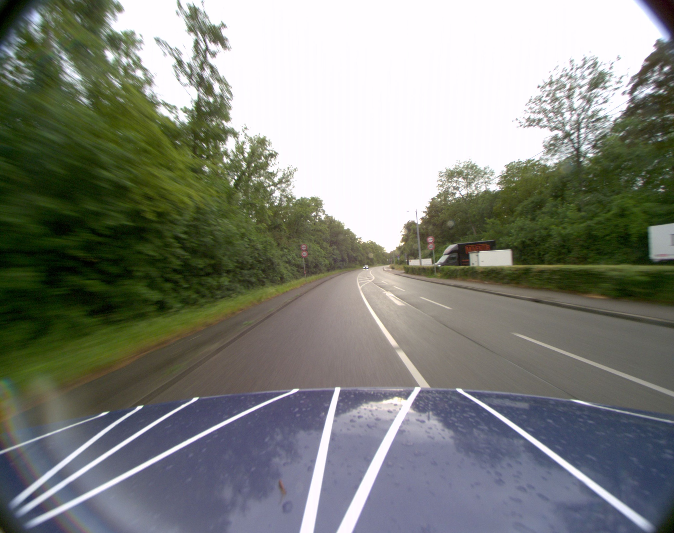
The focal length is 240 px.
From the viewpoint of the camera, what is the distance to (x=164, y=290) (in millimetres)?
7597

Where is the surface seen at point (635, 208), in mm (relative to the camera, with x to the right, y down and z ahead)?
(23561, -4835, 18795)

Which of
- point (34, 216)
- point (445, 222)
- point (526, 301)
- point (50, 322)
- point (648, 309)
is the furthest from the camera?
point (445, 222)

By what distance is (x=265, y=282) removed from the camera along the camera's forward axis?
16959 millimetres

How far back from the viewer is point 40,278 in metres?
4.83

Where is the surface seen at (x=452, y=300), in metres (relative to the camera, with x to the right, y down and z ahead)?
(4.86, 1.35, 10.08)

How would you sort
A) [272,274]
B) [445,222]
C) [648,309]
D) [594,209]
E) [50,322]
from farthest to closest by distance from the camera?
[445,222], [594,209], [272,274], [648,309], [50,322]

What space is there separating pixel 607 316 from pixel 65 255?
491 inches

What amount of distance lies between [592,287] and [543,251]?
21.3 meters

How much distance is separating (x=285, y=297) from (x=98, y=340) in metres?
7.89

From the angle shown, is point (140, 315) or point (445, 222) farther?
point (445, 222)

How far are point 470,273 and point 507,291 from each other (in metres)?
4.81

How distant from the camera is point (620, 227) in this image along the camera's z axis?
18.3 m

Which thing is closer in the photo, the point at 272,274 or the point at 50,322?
the point at 50,322

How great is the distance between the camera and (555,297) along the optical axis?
8747 mm

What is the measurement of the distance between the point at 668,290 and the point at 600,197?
24479 millimetres

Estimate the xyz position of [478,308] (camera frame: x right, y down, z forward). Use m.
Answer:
(4.91, 1.39, 8.31)

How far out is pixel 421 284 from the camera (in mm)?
17875

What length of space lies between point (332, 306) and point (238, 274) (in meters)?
5.97

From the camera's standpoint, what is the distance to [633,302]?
6795mm

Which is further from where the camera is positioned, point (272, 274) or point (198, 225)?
point (272, 274)

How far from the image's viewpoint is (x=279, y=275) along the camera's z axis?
64.2 ft

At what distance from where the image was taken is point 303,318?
7.76m
